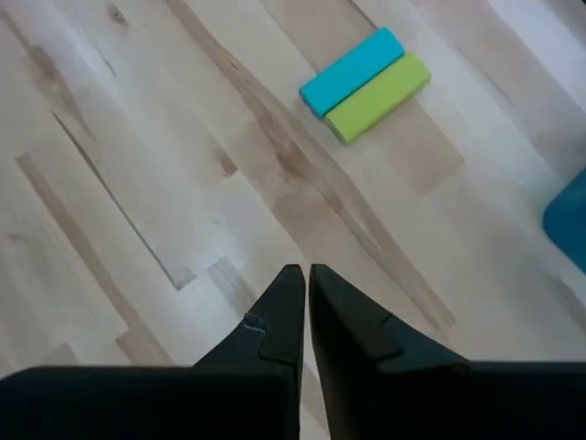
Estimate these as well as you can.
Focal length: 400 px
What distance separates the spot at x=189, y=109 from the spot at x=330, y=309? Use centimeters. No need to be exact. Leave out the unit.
25
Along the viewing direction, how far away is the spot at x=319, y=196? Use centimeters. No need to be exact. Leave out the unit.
28
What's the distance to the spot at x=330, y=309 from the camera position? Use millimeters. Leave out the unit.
83
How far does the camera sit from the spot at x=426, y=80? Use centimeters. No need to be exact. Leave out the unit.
28
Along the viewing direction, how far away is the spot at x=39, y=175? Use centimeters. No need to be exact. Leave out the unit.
29
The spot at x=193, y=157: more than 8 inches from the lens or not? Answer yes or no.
Yes.
